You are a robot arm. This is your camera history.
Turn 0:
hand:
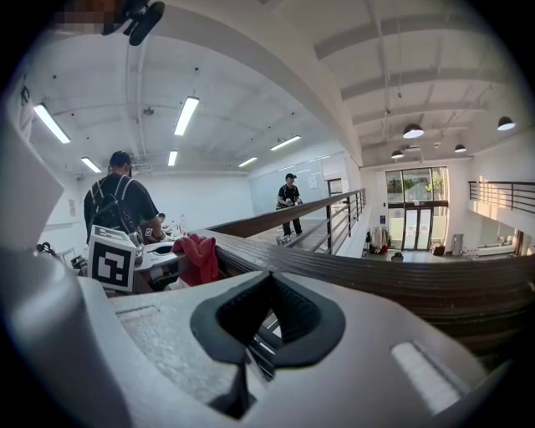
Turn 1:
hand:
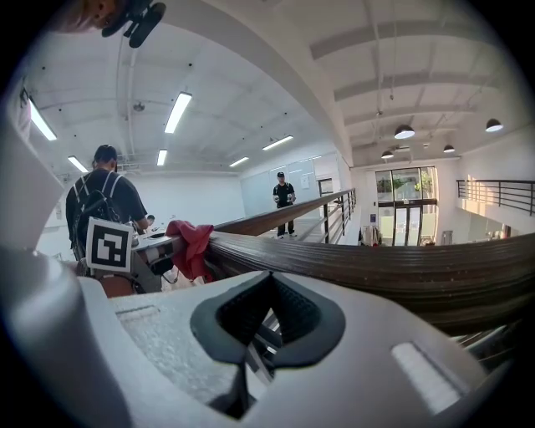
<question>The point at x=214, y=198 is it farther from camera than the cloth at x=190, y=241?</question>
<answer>Yes</answer>
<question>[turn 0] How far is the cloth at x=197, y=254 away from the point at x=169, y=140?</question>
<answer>5.22 m</answer>
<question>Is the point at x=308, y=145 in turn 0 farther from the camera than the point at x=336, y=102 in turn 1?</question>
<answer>Yes</answer>
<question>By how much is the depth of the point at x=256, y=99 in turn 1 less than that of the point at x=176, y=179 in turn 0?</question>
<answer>2.00 m</answer>
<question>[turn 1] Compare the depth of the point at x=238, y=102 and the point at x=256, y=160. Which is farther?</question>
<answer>The point at x=256, y=160</answer>
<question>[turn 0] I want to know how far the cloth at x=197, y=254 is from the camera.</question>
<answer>0.21 m</answer>
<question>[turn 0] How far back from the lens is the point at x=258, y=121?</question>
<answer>3.61 m</answer>
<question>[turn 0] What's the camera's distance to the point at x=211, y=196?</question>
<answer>5.80 m</answer>
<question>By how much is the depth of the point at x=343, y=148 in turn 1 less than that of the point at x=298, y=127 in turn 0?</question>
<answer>1.19 m</answer>
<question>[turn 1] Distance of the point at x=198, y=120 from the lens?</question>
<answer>2.90 m</answer>
